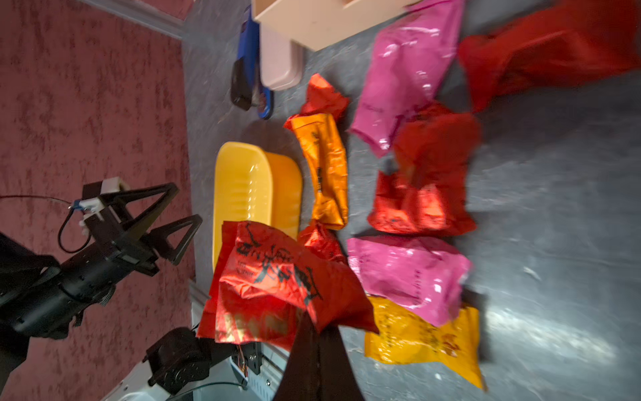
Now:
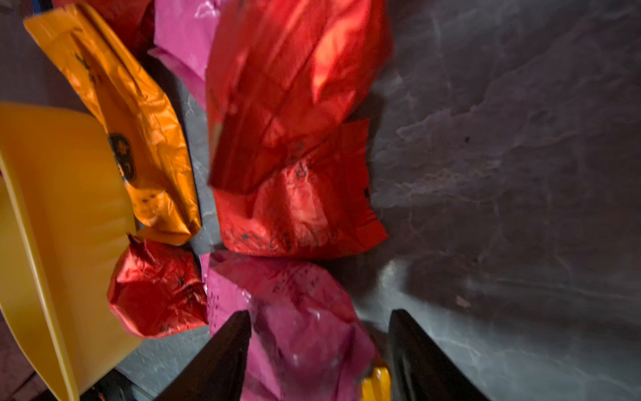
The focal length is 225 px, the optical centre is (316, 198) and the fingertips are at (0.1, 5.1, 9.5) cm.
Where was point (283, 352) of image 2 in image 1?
[421, 268]
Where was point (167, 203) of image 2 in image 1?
[332, 206]
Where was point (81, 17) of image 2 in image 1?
[325, 118]
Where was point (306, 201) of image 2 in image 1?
[431, 203]
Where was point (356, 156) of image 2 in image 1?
[458, 183]
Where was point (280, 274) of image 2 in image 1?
[414, 239]
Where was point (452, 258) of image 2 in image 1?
[519, 242]
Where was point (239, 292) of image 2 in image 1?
[390, 247]
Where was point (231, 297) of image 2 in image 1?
[382, 253]
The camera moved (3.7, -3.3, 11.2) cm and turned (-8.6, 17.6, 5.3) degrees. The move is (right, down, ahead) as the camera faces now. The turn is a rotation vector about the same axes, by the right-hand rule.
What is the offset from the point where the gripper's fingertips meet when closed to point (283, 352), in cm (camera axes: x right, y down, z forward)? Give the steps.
In image 1: (421, 268)
Lens distortion: small
Corrected for the turn = (421, 268) rotated by (8.6, -17.6, -5.3) degrees = (347, 222)
Parallax in y = 222 - 352 = -130 px
Pixels from centre = 222 - 198 = 24 px
Depth = (focal length * move down - pixels from centre * move ahead) / parallax = (225 * (-3.3) - 24 * 11.2) / (-130) = (-742.5 - 268.8) / (-130) = -1011.3 / (-130) = 7.8 cm
Right of the camera: about -1.1 cm
Down from the camera: about 4.9 cm
Offset = (right, down, depth) - fingertips = (-1.1, 4.9, 7.8) - (0.1, 5.1, 9.5) = (-1.2, -0.2, -1.7) cm
Between the fingers? yes
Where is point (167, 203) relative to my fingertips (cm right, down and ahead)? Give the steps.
In image 1: (332, 206)
Lens distortion: small
Corrected for the turn = (332, 206) rotated by (8.6, -17.6, -5.3) degrees = (261, 173)
Parallax in x = 261 - 167 = 94 px
Pixels from centre = 261 - 316 = -55 px
Depth = (focal length * move right - pixels from centre * move ahead) / parallax = (225 * 3.7 - (-55) * 11.2) / 94 = (832.5 - (-616)) / 94 = 1448.5 / 94 = 15.4 cm
Right of the camera = (x - centre x) * depth / focal length = (167 - 316) * 15.4 / 225 = -10.2 cm
Down from the camera = (y - centre y) * depth / focal length = (203 - 198) * 15.4 / 225 = 0.3 cm
Offset = (right, down, depth) - fingertips = (-10.2, 0.3, 15.4) - (0.1, 5.1, 9.5) = (-10.3, -4.8, 5.9) cm
Between the fingers? no
